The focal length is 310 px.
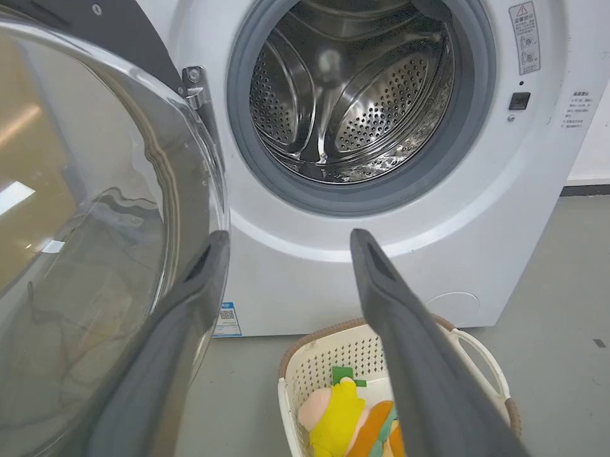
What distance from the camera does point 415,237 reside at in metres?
0.52

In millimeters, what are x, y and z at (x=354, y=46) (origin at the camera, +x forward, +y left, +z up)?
(651, -104, 390)

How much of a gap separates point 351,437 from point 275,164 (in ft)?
1.35

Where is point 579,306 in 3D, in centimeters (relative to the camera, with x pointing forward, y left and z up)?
(71.0, -63.1, -18.1)

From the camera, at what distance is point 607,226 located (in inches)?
36.49

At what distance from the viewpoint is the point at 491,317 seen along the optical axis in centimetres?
63.1

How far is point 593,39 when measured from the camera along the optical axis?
334 mm

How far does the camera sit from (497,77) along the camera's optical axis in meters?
0.38

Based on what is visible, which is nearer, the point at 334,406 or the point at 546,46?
the point at 546,46

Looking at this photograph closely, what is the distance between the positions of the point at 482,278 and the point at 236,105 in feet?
1.65

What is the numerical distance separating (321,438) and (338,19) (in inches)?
29.52

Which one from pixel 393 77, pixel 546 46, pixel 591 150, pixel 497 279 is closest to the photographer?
pixel 546 46

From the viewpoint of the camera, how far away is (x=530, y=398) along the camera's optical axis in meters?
0.56

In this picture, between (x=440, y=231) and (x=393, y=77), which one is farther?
(x=393, y=77)

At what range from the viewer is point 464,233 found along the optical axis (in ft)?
1.63

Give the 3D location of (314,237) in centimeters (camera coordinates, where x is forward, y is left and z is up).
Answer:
(51.9, -1.4, -1.6)

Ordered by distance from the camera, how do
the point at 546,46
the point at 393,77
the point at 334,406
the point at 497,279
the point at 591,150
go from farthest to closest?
1. the point at 591,150
2. the point at 393,77
3. the point at 497,279
4. the point at 334,406
5. the point at 546,46

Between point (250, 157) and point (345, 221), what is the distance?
0.594 feet

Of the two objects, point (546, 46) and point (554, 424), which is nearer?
point (546, 46)

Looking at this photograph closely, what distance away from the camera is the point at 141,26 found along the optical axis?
0.828 feet

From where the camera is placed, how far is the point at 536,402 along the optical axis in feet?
1.81

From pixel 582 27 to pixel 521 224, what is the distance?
0.27m

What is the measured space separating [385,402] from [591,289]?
63.8cm
